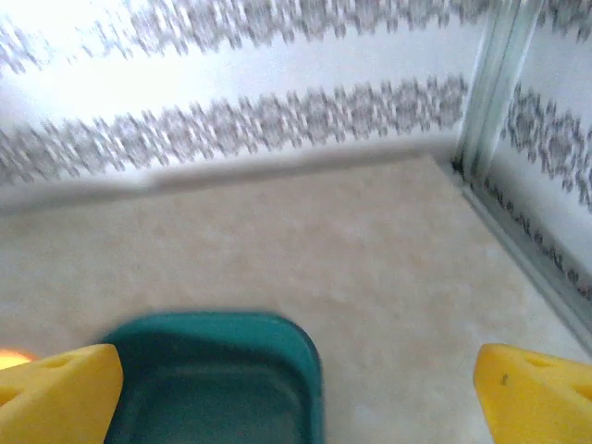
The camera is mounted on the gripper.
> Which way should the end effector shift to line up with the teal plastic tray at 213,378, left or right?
Left.
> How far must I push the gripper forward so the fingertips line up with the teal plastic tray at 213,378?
5.5in.
